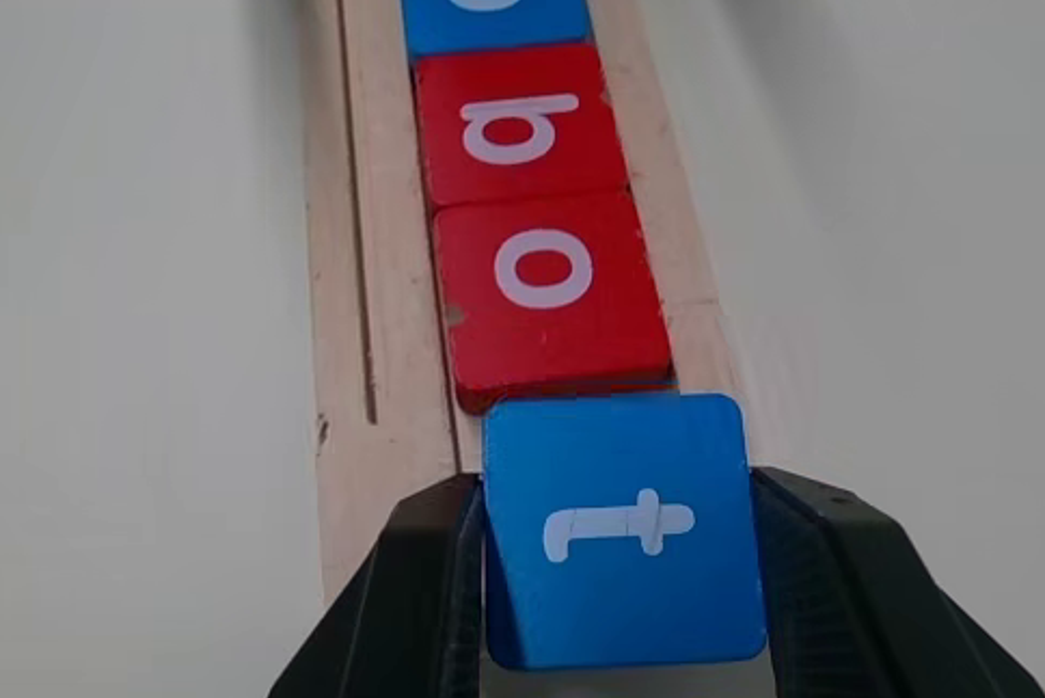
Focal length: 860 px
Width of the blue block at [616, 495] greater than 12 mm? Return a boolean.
True

